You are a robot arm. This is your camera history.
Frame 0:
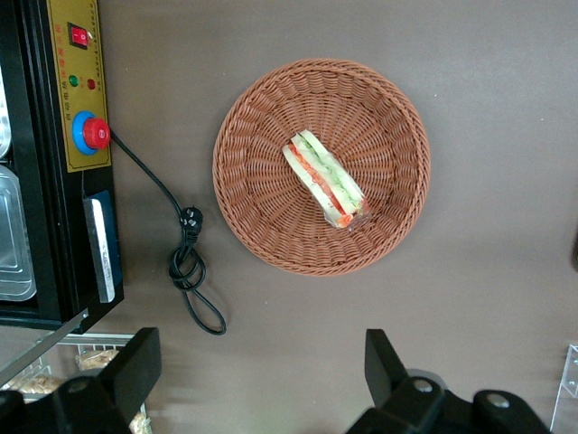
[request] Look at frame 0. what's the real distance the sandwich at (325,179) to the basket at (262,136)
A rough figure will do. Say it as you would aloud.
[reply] five inches
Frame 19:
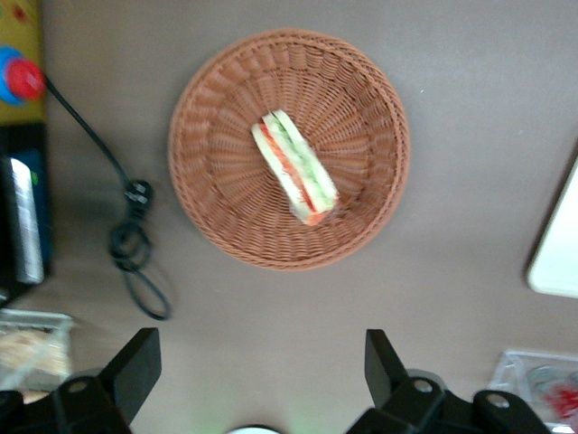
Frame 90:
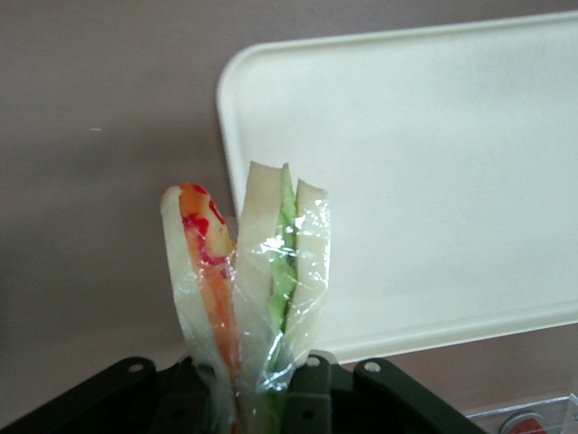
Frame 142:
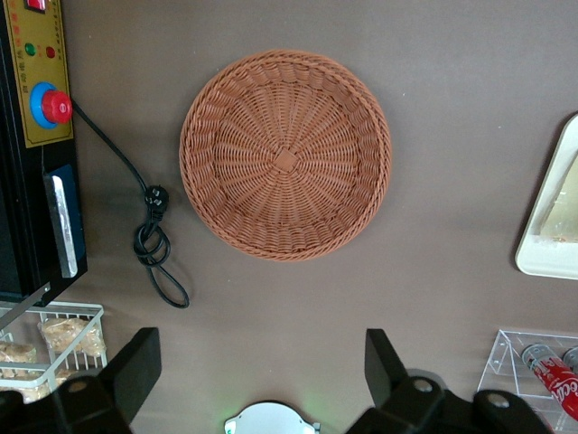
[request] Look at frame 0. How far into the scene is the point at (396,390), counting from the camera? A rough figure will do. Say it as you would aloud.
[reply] four inches
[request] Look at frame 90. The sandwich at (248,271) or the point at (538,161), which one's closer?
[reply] the sandwich at (248,271)
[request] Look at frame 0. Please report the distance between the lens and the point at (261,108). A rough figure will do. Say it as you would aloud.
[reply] nineteen inches
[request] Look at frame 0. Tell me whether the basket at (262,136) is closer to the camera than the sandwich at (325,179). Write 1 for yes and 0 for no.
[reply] 0
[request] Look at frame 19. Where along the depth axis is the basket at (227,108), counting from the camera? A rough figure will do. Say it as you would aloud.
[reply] eighteen inches
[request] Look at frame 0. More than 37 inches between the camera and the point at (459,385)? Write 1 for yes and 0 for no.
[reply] 0
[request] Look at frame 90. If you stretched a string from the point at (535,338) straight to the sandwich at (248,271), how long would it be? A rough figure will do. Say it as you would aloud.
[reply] fourteen inches
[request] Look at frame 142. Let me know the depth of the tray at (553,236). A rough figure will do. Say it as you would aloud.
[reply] twenty-two inches
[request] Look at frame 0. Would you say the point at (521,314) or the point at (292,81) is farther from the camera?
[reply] the point at (521,314)
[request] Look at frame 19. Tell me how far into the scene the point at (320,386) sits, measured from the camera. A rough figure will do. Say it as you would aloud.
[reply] twenty-four inches
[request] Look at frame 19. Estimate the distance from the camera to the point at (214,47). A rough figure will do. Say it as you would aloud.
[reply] seventeen inches
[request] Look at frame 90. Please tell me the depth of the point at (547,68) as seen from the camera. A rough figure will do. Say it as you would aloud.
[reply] ten inches
